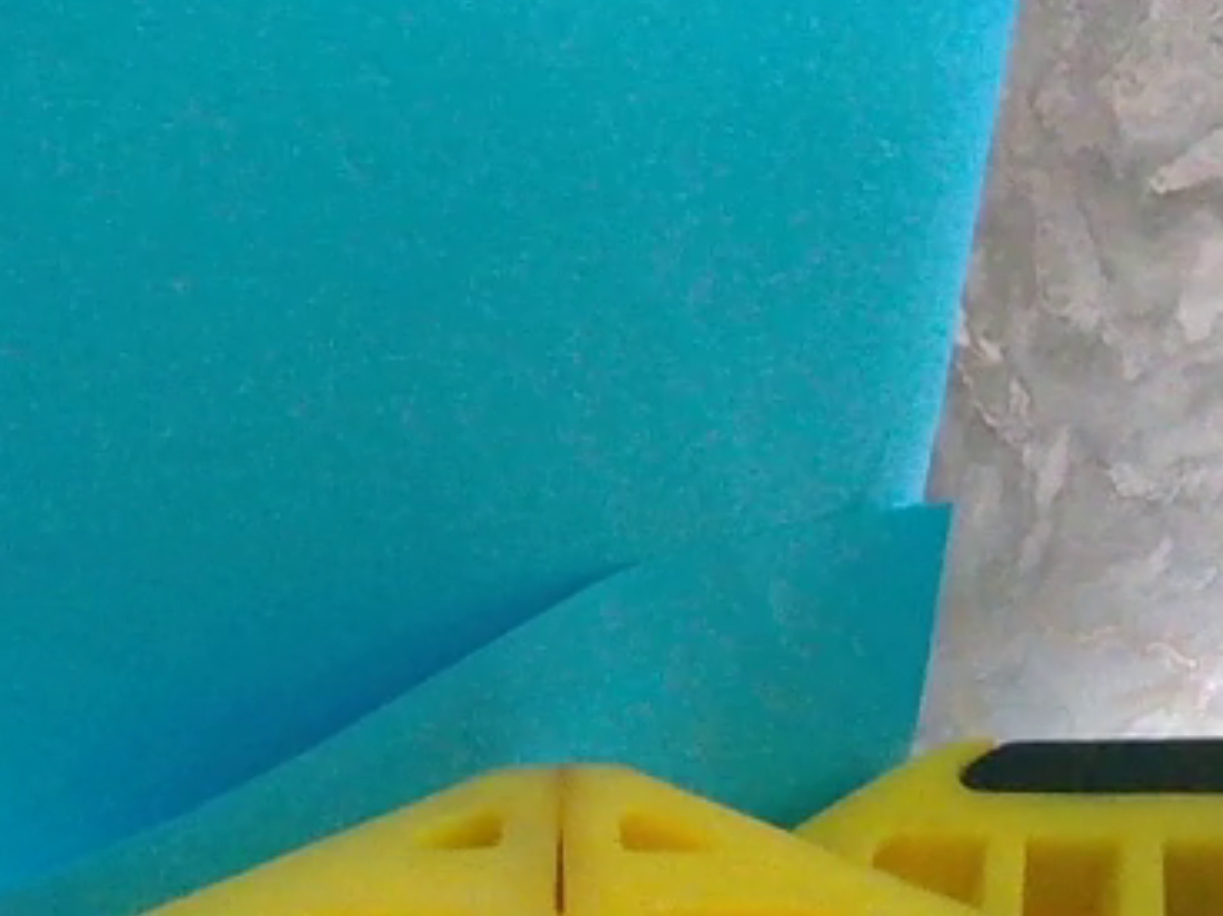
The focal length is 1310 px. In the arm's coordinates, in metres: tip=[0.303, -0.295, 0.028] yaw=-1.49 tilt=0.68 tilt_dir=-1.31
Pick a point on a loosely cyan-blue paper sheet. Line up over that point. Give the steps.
Loosely cyan-blue paper sheet: pixel (278, 84)
Going straight down, the gripper lands at: (486, 785)
Error right in the image ≈ -0.013 m
Error up in the image ≈ 0.053 m
Image right, in the arm's axes = (cos(yaw), sin(yaw)) = (cos(-1.49), sin(-1.49)) = (0.081, -0.997)
Image up, in the arm's axes = (-sin(yaw), cos(yaw)) = (0.997, 0.081)
Move = error right * image right + error up * image up = -0.013 * (0.081, -0.997) + 0.053 * (0.997, 0.081) = (0.052, 0.017) m
Goal = tip + move = (0.303, -0.295) + (0.052, 0.017) = (0.355, -0.278) m
Distance to move = sqrt(0.052^2 + 0.017^2) = 0.055 m
Lined up to begin with (within 0.02 m)? 0.055 >= 0.02, so no
